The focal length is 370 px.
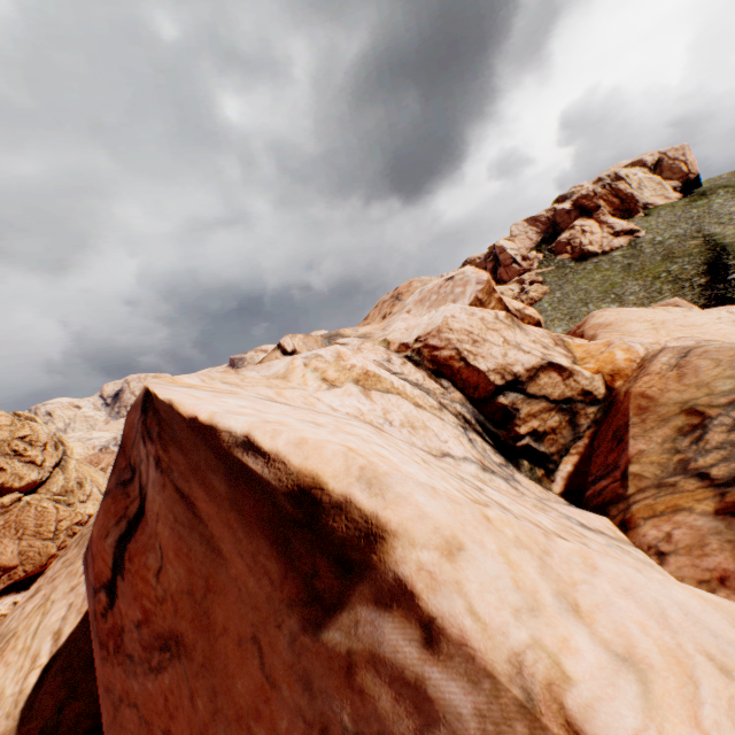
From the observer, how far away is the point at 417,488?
11.3 feet

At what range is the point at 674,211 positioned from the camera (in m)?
70.1

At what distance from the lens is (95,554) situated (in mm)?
5781

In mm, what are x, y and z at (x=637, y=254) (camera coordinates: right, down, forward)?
(48894, -20450, 66438)

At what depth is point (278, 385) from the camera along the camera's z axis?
8961mm

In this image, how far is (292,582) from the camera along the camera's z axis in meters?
3.25

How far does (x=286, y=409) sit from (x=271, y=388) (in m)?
2.82

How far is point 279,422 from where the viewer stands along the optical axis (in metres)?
4.18

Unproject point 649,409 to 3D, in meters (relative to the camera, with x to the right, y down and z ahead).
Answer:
(9.42, 1.40, 12.28)

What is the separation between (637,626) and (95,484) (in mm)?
69878

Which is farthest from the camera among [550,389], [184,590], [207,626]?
[550,389]

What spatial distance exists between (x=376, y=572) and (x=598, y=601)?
81.5 inches

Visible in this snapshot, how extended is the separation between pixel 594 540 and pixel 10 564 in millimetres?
62117

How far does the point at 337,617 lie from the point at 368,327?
22.7 meters

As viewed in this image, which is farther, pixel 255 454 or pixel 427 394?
pixel 427 394

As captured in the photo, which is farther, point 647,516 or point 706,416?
point 706,416

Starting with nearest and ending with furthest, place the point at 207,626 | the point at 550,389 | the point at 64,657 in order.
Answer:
1. the point at 207,626
2. the point at 64,657
3. the point at 550,389

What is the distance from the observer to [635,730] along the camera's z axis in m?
2.31

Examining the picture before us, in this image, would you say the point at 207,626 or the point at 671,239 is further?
the point at 671,239

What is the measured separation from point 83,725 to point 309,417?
8198 mm

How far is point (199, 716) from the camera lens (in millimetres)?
3842

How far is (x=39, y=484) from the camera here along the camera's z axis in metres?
50.2

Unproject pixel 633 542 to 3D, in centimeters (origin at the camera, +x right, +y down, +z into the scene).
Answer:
(630, 415, 870)
